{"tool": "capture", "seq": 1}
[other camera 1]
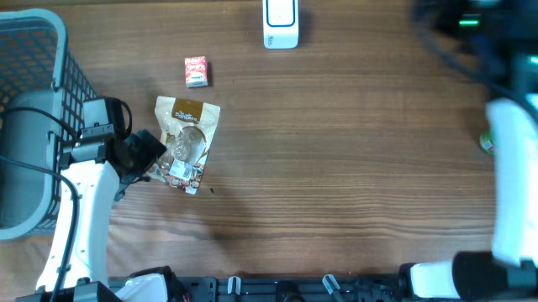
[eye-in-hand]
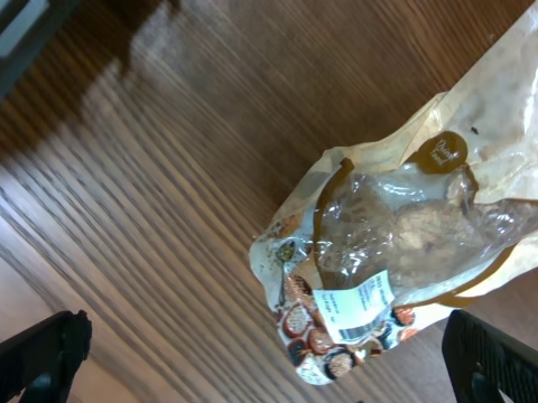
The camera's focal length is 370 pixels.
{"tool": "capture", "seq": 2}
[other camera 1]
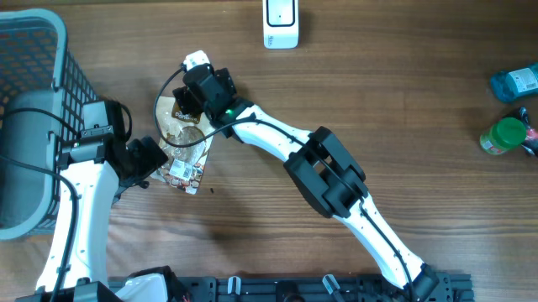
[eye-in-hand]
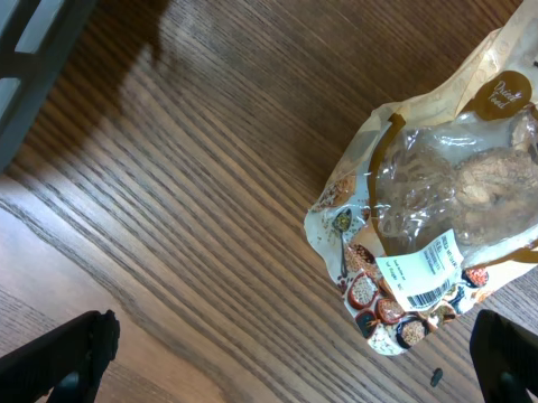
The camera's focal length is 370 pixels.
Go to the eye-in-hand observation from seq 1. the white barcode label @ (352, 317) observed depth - 18.8cm
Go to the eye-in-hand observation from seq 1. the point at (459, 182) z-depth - 17.1cm
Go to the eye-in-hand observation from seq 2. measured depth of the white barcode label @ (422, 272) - 17.0cm
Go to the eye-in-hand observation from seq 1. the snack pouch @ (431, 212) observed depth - 17.1cm
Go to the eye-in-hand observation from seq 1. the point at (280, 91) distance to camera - 18.4cm
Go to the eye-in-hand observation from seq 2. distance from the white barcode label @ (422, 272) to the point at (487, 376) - 8.9cm
